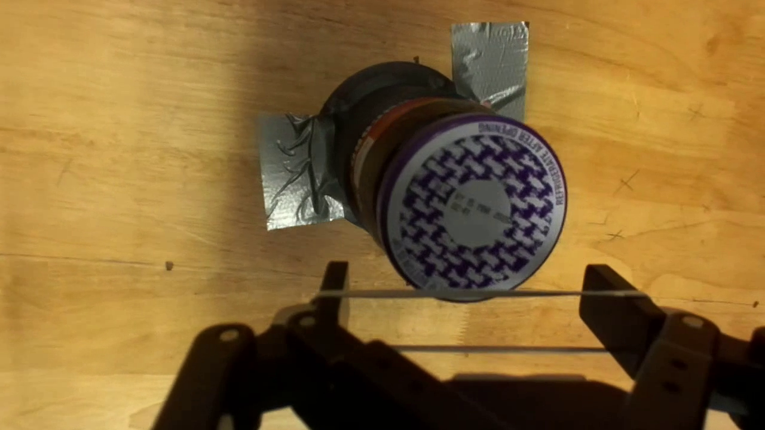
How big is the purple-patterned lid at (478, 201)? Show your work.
Real span ≈ 6.5 cm
Edges: (378, 201), (566, 201)
Span in the image = 566 - 378 = 188 px
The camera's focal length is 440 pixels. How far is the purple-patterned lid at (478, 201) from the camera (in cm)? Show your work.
Distance = focal length × real span / span in the image = 440 × 6.5 / 188 = 15.2 cm
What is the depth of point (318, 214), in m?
0.277
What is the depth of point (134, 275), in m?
0.270
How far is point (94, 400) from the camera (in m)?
0.290
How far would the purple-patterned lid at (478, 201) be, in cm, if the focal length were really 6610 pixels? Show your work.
Distance = focal length × real span / span in the image = 6610 × 6.5 / 188 = 228.5 cm
